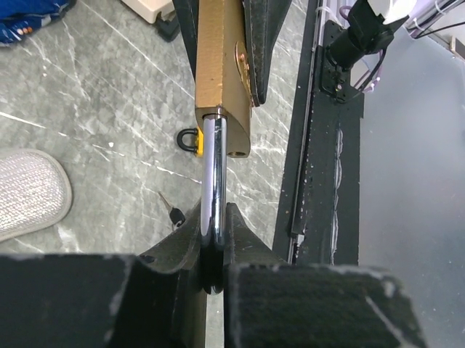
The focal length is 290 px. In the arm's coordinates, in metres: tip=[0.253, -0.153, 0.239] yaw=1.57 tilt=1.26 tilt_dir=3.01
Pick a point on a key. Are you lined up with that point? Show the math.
Key: at (176, 217)
Where the gripper would land, going straight down: (160, 248)
Offset right in the image: about 0.017 m
Offset up in the image: about 0.040 m
Image right, in the arm's axes = (cos(yaw), sin(yaw)) = (cos(1.57), sin(1.57)) = (0.001, 1.000)
Image up, in the arm's axes = (-sin(yaw), cos(yaw)) = (-1.000, 0.001)
Move = offset right * image right + offset up * image up = 0.017 * (0.001, 1.000) + 0.040 * (-1.000, 0.001) = (-0.040, 0.017) m
New position = tip + move = (0.253, -0.153) + (-0.040, 0.017) = (0.213, -0.136) m
Length of the move = sqrt((-0.040)^2 + 0.017^2) = 0.043 m
Lined up (within 0.02 m)? 0.043 >= 0.02, so no
